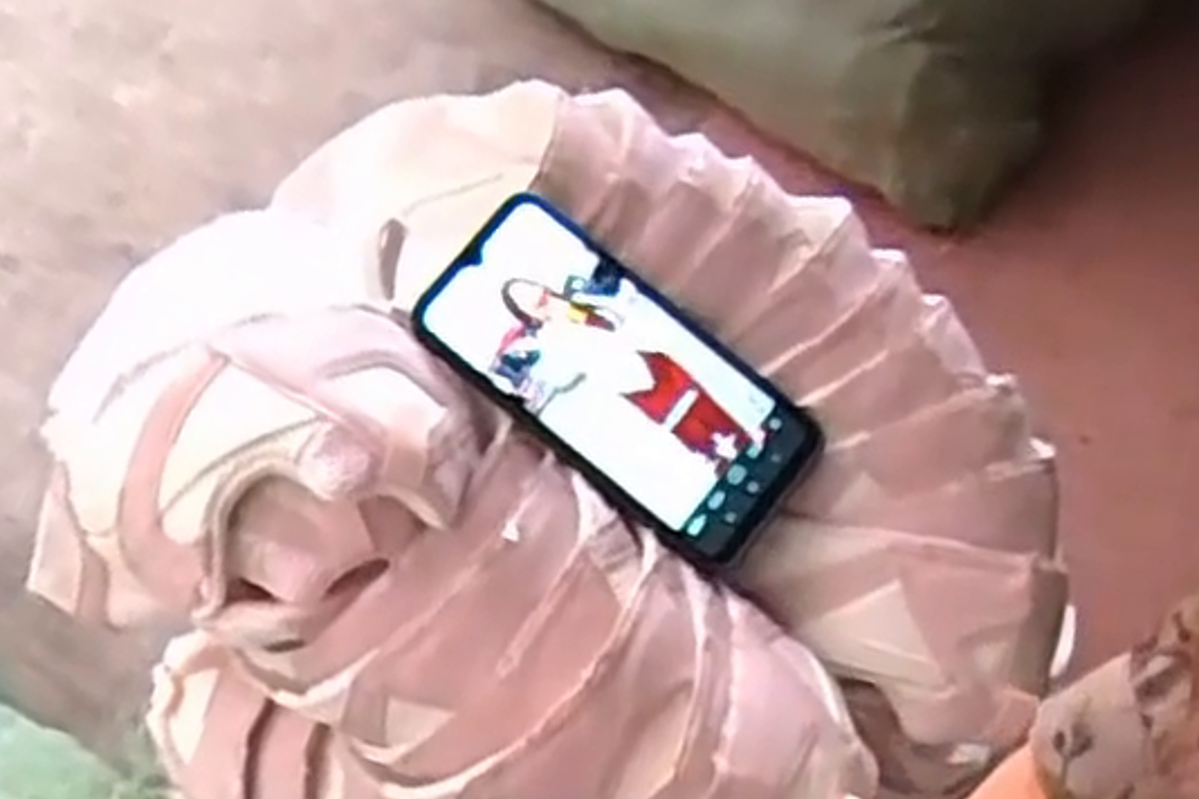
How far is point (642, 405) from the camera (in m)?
0.604
